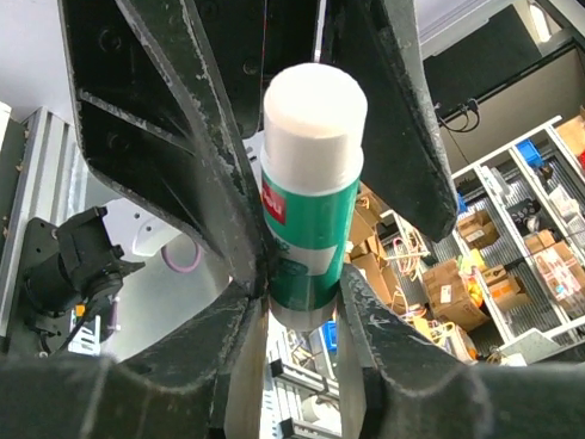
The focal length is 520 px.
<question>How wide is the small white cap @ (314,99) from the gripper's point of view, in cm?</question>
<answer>1.7 cm</answer>
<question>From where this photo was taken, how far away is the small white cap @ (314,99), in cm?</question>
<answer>That's 8.6 cm.</answer>
